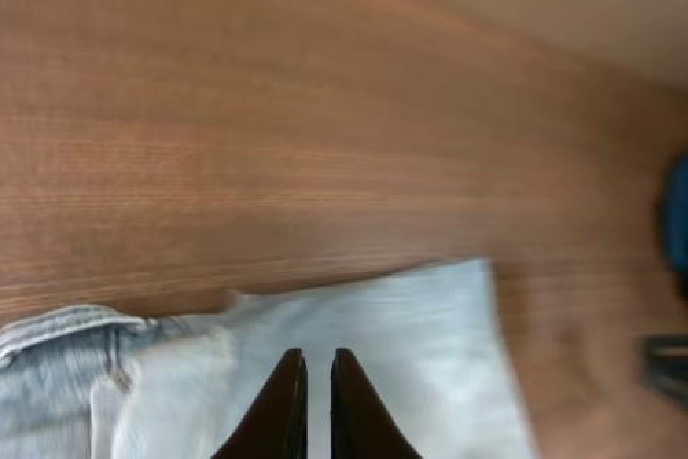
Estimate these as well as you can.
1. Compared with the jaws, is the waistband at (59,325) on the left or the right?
left
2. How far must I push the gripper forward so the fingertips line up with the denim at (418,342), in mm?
139
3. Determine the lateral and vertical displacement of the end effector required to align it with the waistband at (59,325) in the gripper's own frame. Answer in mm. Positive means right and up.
-106, -47
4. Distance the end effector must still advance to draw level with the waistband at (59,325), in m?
0.070
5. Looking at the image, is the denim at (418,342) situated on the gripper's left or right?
right
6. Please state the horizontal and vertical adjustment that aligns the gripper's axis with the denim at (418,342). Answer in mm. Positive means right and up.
58, -119
